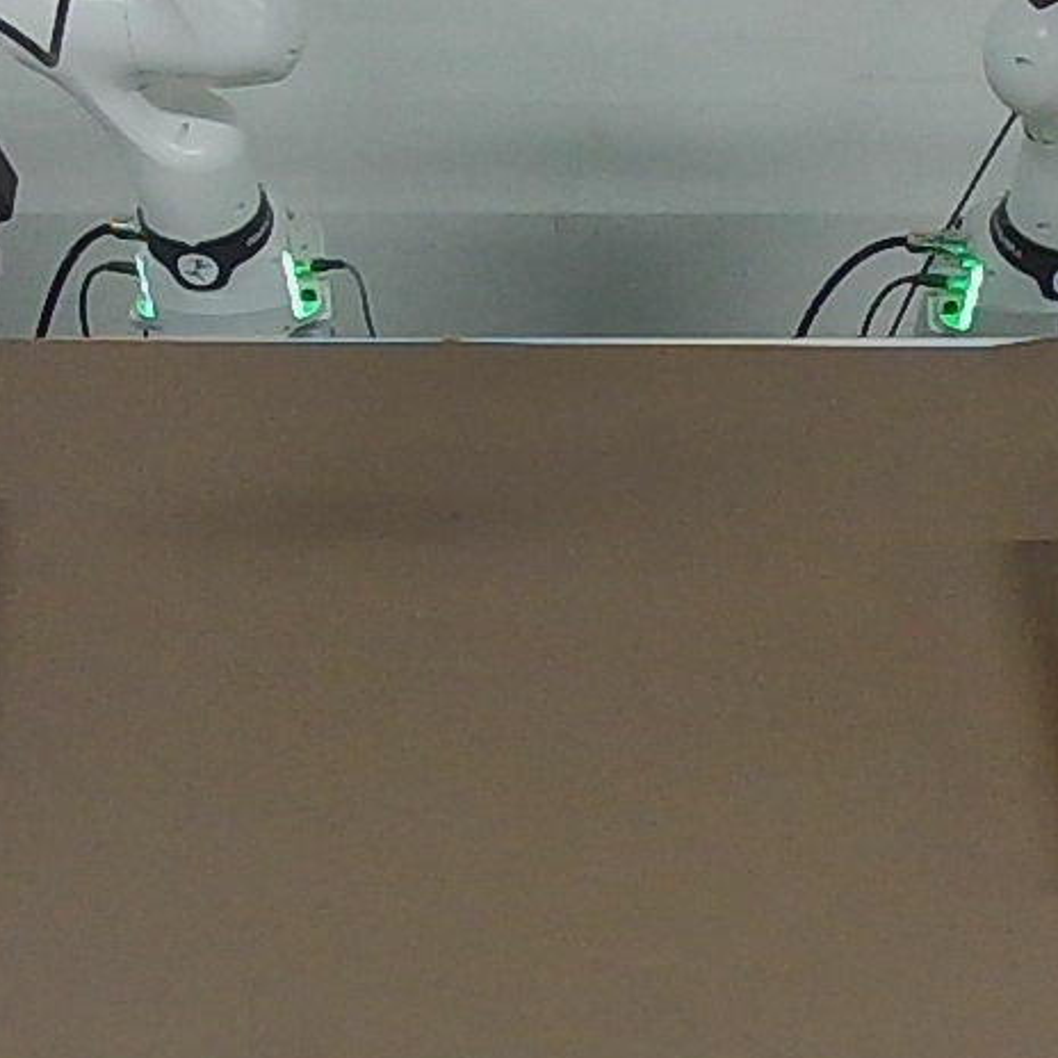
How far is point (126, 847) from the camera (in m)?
0.952
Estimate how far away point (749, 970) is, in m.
0.907
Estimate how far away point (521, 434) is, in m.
1.184
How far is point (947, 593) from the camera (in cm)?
109.2
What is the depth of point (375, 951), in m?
0.912
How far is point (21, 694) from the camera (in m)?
1.025
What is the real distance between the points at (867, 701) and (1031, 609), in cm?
16.0
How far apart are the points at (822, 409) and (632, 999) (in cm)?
54.8
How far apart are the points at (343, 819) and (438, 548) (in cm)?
24.6
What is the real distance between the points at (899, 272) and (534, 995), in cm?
87.3
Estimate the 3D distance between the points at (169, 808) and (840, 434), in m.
0.617
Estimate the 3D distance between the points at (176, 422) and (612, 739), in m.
0.478
